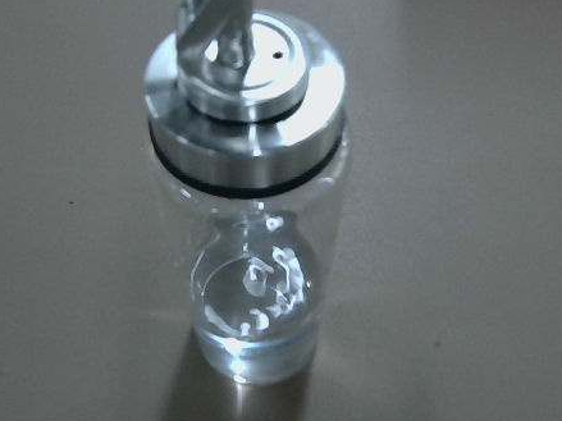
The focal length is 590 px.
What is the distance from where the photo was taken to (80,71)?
369 mm

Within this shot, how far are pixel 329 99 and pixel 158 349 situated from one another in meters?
0.17

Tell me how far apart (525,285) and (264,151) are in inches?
8.39

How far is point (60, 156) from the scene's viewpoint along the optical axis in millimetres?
333

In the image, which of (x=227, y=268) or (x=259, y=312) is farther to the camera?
(x=259, y=312)

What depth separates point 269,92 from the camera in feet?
0.45

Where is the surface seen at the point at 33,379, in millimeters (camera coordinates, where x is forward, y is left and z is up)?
(266, 112, -77)

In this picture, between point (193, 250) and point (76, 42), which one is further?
point (76, 42)

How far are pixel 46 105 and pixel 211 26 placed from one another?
257 mm

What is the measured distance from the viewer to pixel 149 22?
0.40m

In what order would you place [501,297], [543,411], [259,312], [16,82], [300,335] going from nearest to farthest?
[259,312] → [300,335] → [543,411] → [501,297] → [16,82]

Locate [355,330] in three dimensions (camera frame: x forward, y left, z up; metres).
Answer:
(0.285, -0.036, -0.058)

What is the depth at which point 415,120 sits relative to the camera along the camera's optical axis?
1.173 feet

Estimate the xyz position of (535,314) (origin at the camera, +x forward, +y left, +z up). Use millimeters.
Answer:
(293, -126, -51)

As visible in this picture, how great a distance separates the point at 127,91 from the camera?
1.186 ft

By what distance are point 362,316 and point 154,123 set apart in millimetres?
177

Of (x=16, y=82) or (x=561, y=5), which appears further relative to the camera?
(x=561, y=5)

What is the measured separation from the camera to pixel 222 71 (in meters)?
0.14

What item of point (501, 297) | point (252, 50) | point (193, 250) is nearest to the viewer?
point (252, 50)

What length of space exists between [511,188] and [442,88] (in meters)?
0.08

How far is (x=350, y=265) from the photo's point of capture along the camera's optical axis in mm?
303

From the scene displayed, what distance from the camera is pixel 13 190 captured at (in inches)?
12.60

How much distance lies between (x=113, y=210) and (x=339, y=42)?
185mm
